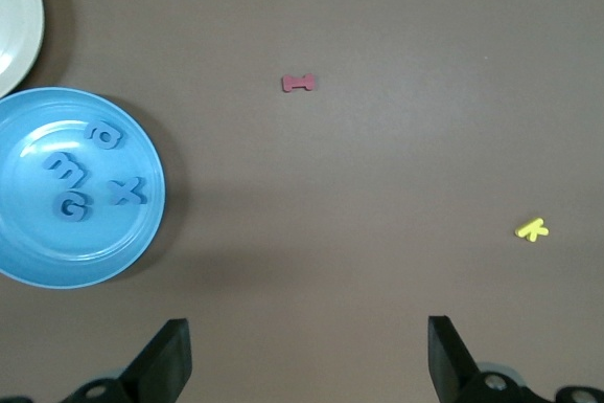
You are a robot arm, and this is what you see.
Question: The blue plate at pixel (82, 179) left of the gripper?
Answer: Yes.

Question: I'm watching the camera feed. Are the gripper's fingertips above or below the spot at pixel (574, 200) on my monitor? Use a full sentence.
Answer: The gripper's fingertips appear below the spot at pixel (574, 200) in the photo.

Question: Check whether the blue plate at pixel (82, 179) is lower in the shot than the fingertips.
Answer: No.

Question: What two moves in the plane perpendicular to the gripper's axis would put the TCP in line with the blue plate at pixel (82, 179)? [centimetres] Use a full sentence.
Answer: The alignment correction needed for the blue plate at pixel (82, 179) in the gripper's own frame is 24.7cm to the left and 2.7cm up.

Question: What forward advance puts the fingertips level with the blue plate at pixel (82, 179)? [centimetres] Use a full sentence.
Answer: The gripper's remaining advance to be level with the blue plate at pixel (82, 179) is 25.3cm.

